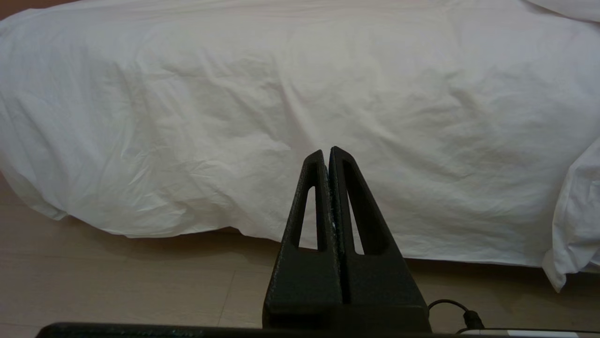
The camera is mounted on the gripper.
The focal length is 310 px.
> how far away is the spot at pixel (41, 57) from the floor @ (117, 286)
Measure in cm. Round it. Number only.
58
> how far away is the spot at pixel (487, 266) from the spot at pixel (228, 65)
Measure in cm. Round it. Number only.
80
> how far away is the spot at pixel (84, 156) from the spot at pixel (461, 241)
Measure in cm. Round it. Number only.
79
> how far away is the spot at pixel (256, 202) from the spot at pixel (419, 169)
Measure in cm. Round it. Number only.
31
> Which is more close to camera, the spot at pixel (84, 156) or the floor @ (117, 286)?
spot at pixel (84, 156)
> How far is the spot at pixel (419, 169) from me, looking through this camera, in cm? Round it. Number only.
56
